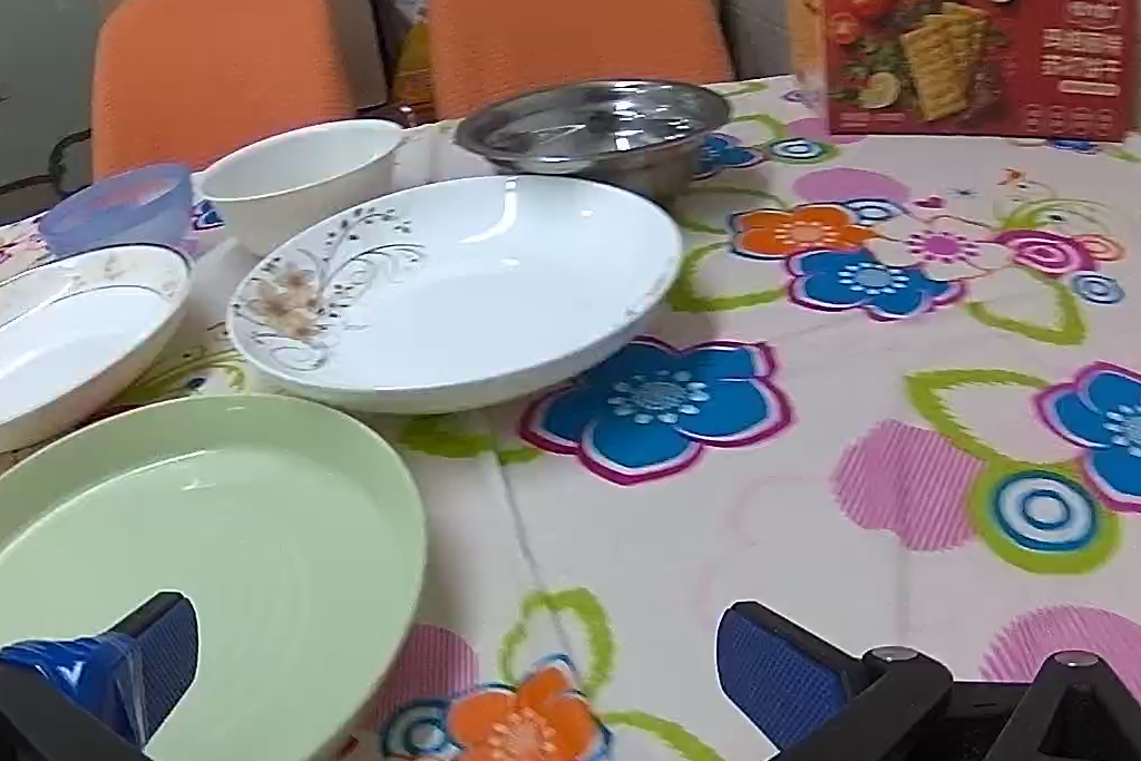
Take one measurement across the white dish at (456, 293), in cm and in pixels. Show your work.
Actual size: about 17.4 cm
Opposite edges: (232, 340), (681, 250)
Size in pixels = sqrt((681 - 232)^2 + (340 - 250)^2) = 458 px
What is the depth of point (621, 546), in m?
0.229
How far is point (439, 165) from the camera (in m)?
0.522
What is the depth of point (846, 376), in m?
0.272
